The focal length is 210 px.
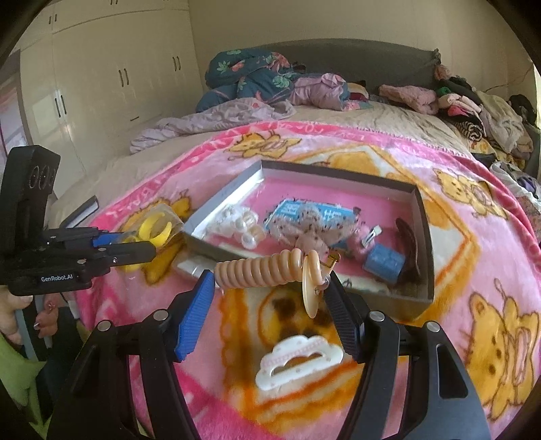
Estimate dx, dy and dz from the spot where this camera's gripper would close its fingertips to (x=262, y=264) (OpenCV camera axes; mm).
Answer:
(-5, -14, -21)

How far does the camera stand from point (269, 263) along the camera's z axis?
0.347ft

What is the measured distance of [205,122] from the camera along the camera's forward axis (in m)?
0.95

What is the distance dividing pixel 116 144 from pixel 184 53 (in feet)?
4.97

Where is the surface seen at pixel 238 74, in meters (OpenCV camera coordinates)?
(-0.202, -0.986, 1.123)

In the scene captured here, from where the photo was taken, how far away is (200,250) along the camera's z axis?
0.25 m

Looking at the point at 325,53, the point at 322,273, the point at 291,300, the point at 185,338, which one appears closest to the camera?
the point at 185,338

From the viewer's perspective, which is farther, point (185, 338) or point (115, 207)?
point (115, 207)

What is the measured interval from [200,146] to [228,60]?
3.345 feet

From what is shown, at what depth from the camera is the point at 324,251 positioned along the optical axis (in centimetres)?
20.0

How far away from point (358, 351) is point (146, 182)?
0.59 meters

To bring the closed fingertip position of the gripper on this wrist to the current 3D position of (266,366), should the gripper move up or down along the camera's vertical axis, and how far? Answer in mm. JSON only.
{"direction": "down", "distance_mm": 84}

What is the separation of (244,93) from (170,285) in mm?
1220

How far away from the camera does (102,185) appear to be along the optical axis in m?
0.62

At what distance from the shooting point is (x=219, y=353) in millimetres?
173

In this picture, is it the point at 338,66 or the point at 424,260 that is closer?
the point at 424,260

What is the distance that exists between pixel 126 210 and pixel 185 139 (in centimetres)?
60.5

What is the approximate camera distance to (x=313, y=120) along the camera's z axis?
839mm

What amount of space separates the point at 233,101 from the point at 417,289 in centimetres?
115.8

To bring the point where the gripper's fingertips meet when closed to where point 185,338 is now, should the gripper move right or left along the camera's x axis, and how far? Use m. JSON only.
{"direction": "left", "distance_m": 0.034}

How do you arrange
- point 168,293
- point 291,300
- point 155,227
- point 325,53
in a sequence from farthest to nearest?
point 325,53
point 168,293
point 291,300
point 155,227

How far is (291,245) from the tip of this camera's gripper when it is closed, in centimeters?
10.5

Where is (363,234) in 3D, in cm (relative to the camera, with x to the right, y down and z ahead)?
(10.7, 1.3, 21.9)

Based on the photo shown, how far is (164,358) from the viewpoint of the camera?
0.05 m

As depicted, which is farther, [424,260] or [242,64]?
[242,64]

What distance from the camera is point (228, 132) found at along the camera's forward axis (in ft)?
2.15

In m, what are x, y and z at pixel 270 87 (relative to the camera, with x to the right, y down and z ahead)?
(0.010, -0.834, 1.097)
